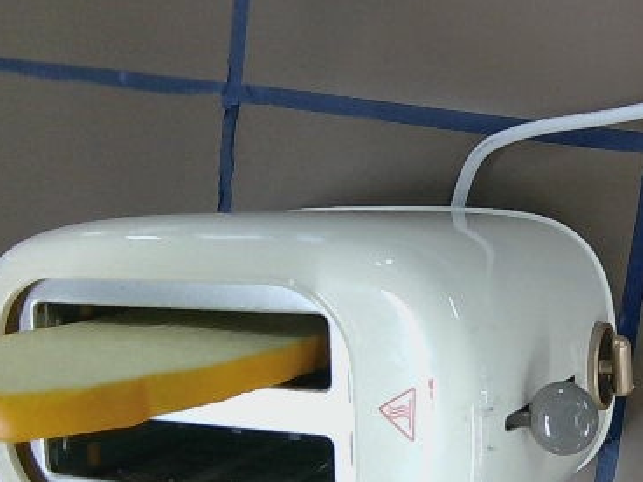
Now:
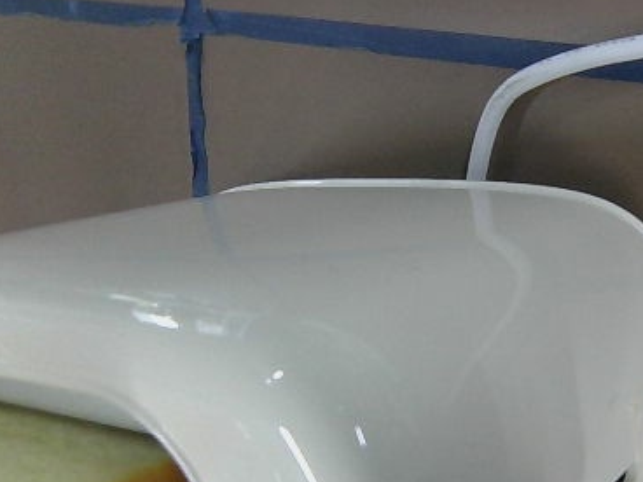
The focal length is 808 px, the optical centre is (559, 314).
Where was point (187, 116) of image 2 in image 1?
[217, 163]
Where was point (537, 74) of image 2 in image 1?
[505, 137]
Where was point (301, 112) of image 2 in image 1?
[317, 162]
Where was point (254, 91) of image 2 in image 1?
[279, 146]
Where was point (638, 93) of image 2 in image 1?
[573, 152]
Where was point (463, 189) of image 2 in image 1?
[455, 209]
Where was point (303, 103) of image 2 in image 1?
[320, 155]
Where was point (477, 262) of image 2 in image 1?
[488, 234]
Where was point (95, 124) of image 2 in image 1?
[128, 169]
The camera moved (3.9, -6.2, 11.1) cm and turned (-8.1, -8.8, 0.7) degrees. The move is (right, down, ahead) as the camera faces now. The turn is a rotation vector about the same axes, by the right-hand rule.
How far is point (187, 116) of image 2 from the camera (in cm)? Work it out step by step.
Same point in image 1: (217, 163)
Lens distortion: small
Corrected for the turn = (217, 163) rotated by (8.1, 8.8, -0.7) degrees = (344, 55)
Shift in x = 344 - 187 = 157 px
Pixels from centre = 344 - 559 = -215 px
Depth = (focal length * move right - pixels from centre * move ahead) / shift = (808 * 3.9 - (-215) * 11.1) / 157 = (3151.2 - (-2386.5)) / 157 = 5537.7 / 157 = 35.3 cm
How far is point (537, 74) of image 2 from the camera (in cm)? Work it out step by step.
Same point in image 1: (505, 137)
Lens distortion: small
Corrected for the turn = (505, 137) rotated by (8.1, 8.8, -0.7) degrees = (627, 12)
Shift in x = 627 - 537 = 90 px
Pixels from centre = 627 - 559 = 68 px
Depth = (focal length * move right - pixels from centre * move ahead) / shift = (808 * 3.9 - 68 * 11.1) / 90 = (3151.2 - 754.8) / 90 = 2396.4 / 90 = 26.6 cm
